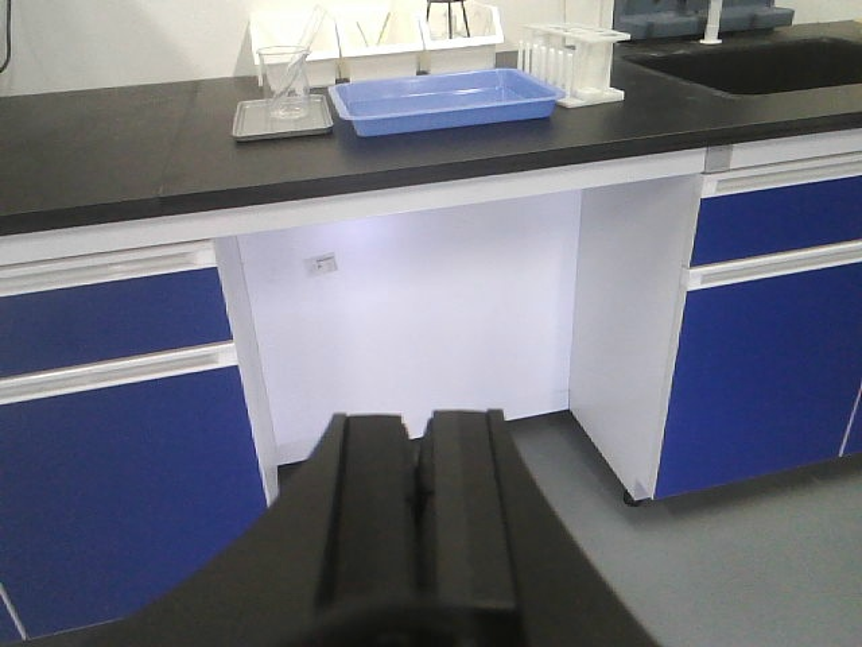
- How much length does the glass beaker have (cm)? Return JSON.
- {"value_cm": 10.7}
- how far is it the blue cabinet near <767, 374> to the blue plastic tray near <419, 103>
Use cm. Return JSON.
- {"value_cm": 74.3}
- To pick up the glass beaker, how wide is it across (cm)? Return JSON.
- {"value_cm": 6.3}
